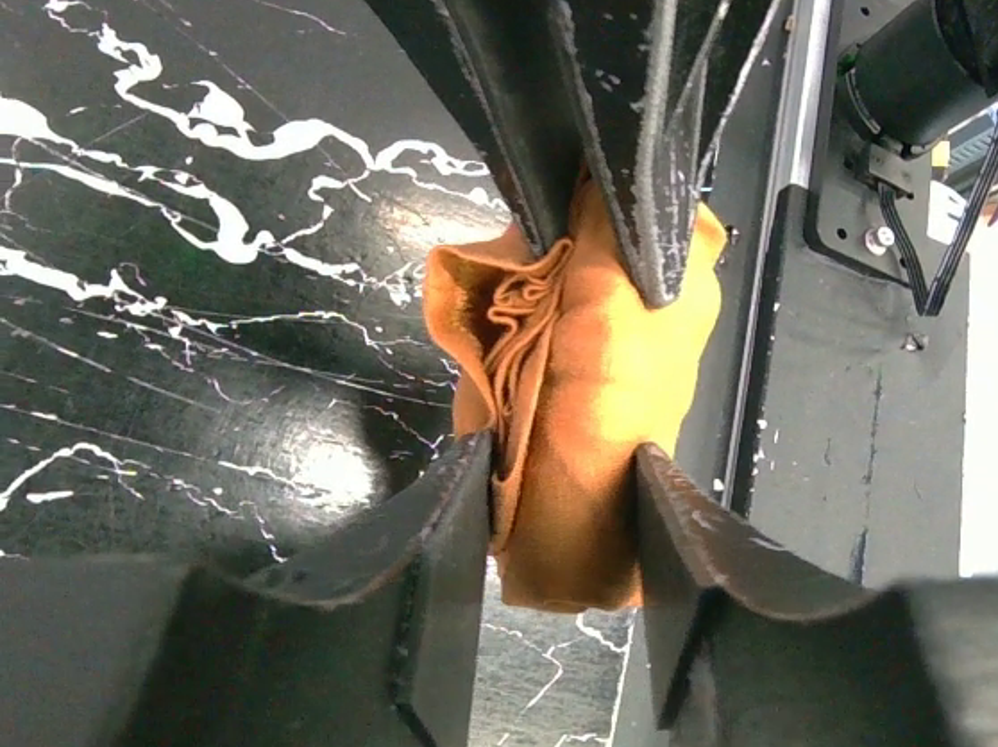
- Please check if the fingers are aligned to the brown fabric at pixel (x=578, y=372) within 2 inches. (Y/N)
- Y
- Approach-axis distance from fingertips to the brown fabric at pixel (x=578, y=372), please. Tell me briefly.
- The brown fabric at pixel (x=578, y=372) is 0.2 inches ahead.
